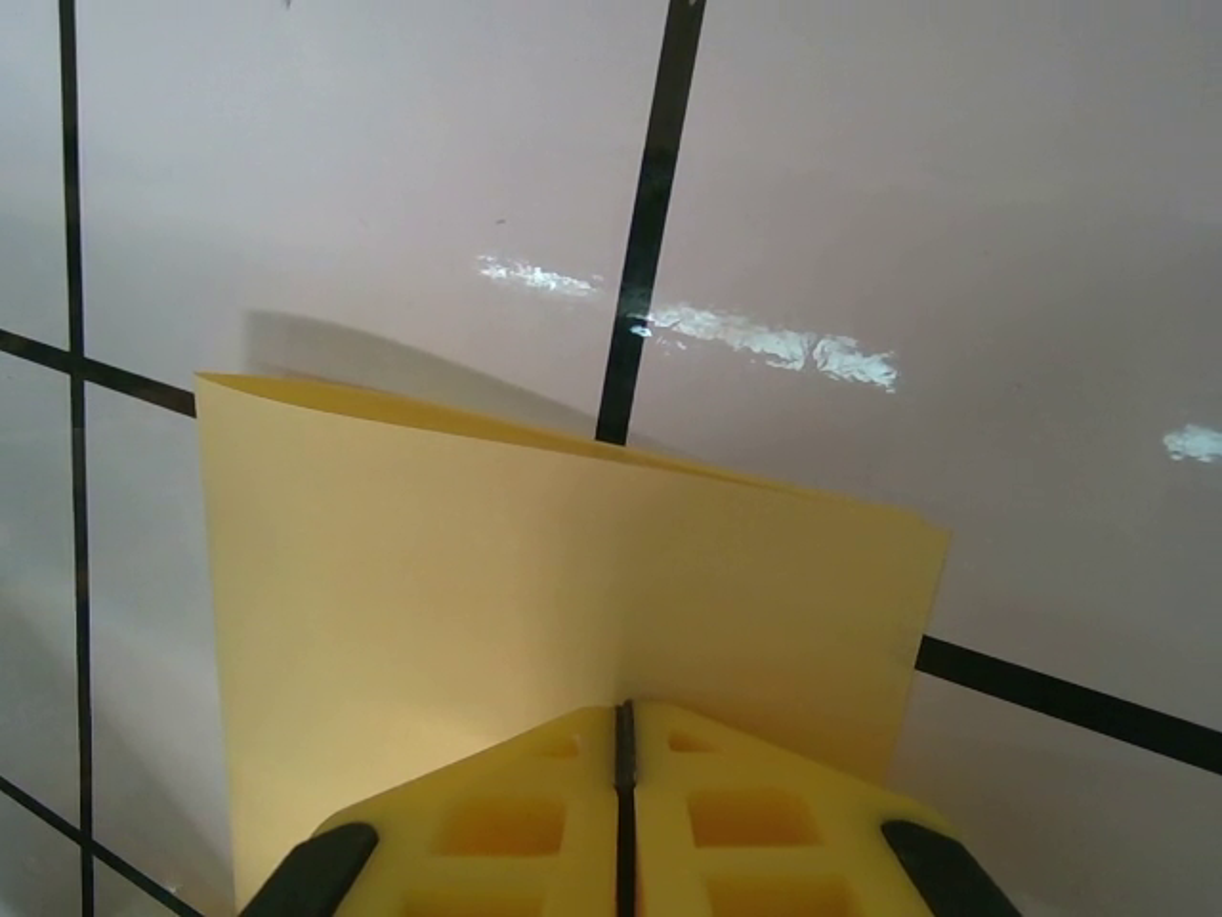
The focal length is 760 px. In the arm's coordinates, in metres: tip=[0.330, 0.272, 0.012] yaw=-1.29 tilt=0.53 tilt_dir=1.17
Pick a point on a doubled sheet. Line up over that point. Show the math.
Doubled sheet: at (535, 593)
Spot straight below the gripper: (631, 740)
Offset right in the picture ≈ -0.010 m
Offset up in the picture ≈ 0.020 m
Picture right, in the arm's axes = (cos(yaw), sin(yaw)) = (cos(-1.29), sin(-1.29)) = (0.277, -0.961)
Picture up, in the arm's axes = (-sin(yaw), cos(yaw)) = (0.961, 0.277)
Move = offset right × picture right + offset up × picture up = -0.010 × (0.277, -0.961) + 0.020 × (0.961, 0.277) = (0.016, 0.015) m
New position = tip + move = (0.330, 0.272) + (0.016, 0.015) = (0.346, 0.287) m
Distance to move = √(0.016² + 0.015²) = 0.022 m
Lined up to begin with (within 0.02 m)? 0.022 ≥ 0.02, so no
